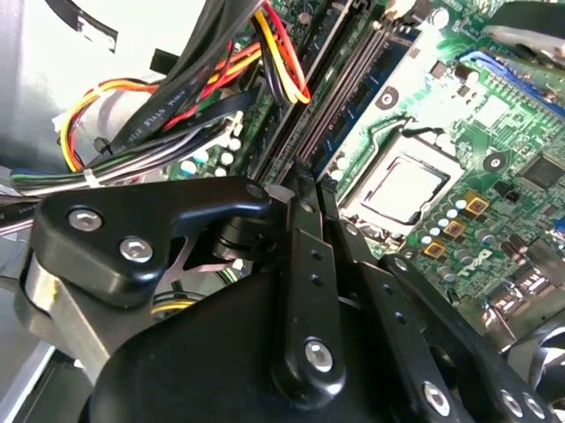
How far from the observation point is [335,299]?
82 mm

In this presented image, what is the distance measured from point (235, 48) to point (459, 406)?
11.5 cm

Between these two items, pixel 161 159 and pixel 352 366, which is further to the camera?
pixel 161 159

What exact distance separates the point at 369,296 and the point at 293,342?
0.033 meters

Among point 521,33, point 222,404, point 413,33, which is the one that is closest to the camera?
point 222,404

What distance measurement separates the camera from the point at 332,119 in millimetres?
165

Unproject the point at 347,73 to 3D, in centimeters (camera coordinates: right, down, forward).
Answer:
(2.9, -6.0, 15.4)

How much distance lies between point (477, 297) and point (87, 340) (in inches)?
10.28

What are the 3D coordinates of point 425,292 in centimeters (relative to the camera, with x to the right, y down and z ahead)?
(4.5, 2.6, 10.9)

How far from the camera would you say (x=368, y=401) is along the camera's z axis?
6.8cm

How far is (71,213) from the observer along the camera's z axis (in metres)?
0.071

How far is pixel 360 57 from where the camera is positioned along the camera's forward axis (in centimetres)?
15.0

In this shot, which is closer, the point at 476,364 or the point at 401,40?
the point at 476,364

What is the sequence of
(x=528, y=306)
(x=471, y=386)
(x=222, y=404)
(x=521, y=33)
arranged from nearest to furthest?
(x=222, y=404) < (x=471, y=386) < (x=521, y=33) < (x=528, y=306)

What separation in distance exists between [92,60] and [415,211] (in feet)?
0.626

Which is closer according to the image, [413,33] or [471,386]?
[471,386]

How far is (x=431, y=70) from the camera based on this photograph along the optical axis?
0.528ft

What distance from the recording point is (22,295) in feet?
0.250

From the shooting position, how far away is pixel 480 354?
0.089m

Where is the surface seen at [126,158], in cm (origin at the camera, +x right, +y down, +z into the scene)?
(-5.2, -1.7, 11.8)

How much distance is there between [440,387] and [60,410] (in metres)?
0.220

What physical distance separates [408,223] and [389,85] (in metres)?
0.081

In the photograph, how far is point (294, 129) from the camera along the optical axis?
6.73 inches
